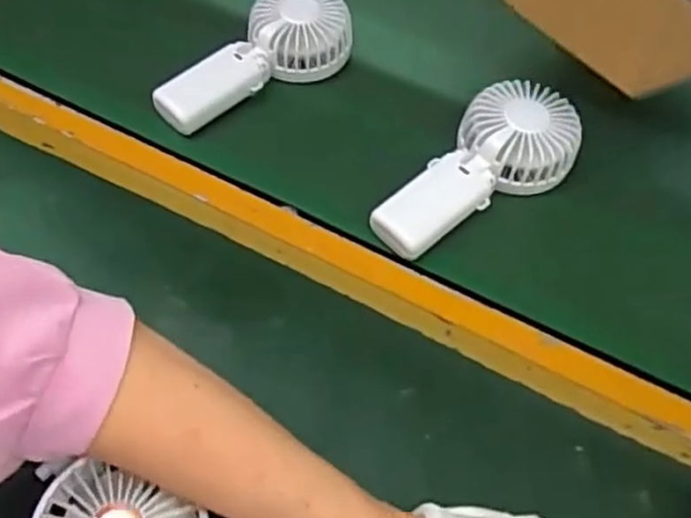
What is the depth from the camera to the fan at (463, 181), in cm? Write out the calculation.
Edges: (558, 92), (408, 260)
Actual span parallel to the image plane ~ 16.7 cm
Span in the image = sqrt((558 - 408)**2 + (260 - 92)**2) = 225 px
Focal length ~ 700 px
Depth = focal length * actual span / span in the image = 700 * 16.7 / 225 = 52.0 cm
